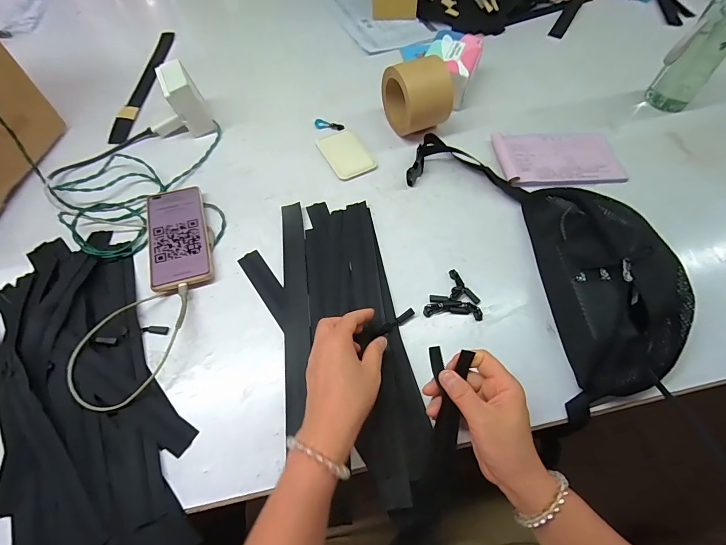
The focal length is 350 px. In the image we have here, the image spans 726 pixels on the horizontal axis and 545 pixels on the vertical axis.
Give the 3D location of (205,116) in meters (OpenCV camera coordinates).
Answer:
(-0.263, -0.261, 0.591)

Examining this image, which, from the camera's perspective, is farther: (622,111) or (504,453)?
(622,111)

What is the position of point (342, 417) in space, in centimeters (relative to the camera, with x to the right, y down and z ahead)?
(-1.8, 12.6, 30.7)

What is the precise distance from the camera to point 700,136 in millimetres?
596

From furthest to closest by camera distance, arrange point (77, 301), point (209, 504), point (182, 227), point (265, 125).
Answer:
1. point (265, 125)
2. point (182, 227)
3. point (77, 301)
4. point (209, 504)

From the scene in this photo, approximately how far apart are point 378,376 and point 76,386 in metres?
0.32

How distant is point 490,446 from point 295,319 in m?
0.25

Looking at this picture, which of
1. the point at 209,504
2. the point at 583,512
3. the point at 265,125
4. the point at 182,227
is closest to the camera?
the point at 583,512

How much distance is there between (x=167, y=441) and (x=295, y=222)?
0.31 meters

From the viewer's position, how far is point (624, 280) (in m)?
0.38

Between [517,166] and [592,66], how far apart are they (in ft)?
1.08

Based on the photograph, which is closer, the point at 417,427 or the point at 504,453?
the point at 504,453

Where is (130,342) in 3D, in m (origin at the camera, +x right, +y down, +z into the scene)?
(-0.277, 0.084, 0.422)

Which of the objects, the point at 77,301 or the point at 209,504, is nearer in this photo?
the point at 209,504

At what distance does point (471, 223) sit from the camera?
0.52 meters

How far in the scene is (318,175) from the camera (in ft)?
1.85

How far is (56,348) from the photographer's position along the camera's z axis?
1.279 feet

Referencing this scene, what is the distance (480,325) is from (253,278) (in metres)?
0.30

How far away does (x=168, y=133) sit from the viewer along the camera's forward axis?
60.8 cm

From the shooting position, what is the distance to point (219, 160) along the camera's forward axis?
0.58 meters

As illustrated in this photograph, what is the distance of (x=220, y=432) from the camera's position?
38.2 centimetres

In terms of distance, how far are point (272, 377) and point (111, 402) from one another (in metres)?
0.17

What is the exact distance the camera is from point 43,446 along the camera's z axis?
1.165ft
